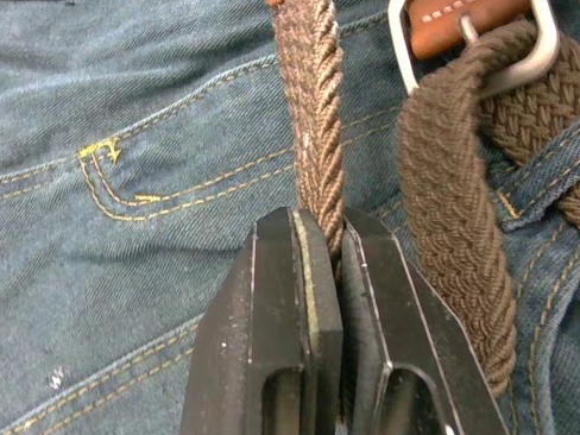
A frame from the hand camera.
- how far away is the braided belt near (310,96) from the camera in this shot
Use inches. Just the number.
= 3.4
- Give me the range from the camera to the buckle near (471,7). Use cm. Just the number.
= 12.4
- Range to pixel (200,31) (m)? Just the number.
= 0.164
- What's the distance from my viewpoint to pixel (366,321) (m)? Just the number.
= 0.064
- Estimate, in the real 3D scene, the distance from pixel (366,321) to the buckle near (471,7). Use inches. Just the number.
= 3.9
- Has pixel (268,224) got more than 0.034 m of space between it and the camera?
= yes
